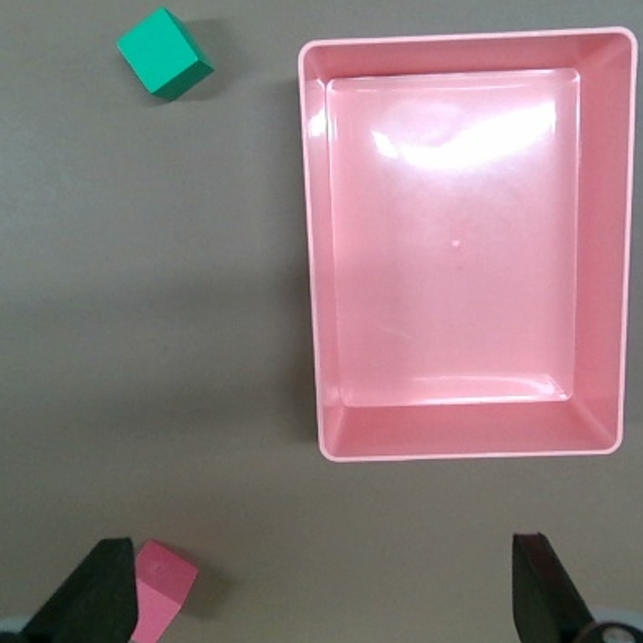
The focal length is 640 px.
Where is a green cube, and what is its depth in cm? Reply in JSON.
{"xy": [166, 58], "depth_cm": 50.3}
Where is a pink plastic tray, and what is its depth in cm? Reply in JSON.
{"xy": [468, 158], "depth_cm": 55.9}
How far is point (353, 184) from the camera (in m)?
0.57
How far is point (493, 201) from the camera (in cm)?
56.6
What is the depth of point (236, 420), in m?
0.62
